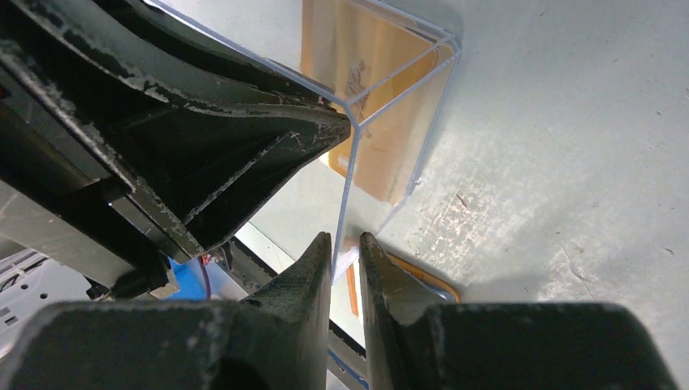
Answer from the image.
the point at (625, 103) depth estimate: 10.0 cm
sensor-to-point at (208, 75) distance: 9.5 cm
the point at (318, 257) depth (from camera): 10.8 cm
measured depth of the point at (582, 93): 10.5 cm
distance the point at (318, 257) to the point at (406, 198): 8.6 cm
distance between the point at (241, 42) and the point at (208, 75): 11.5 cm
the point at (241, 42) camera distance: 19.5 cm
